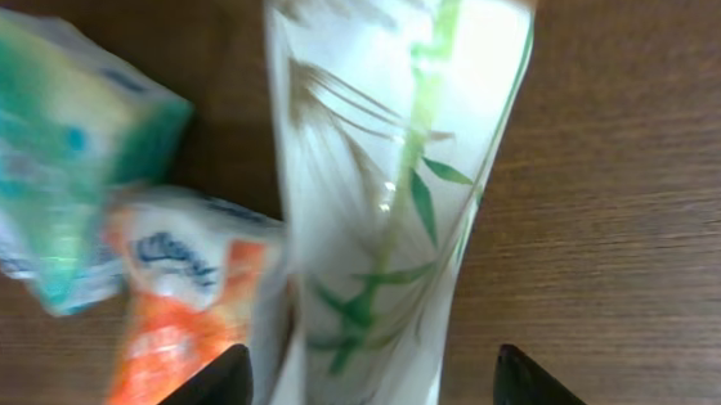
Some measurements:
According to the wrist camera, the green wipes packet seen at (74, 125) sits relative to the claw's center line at five centimetres up.
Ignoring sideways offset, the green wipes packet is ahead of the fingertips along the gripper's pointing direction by four centimetres.
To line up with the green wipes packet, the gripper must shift left.
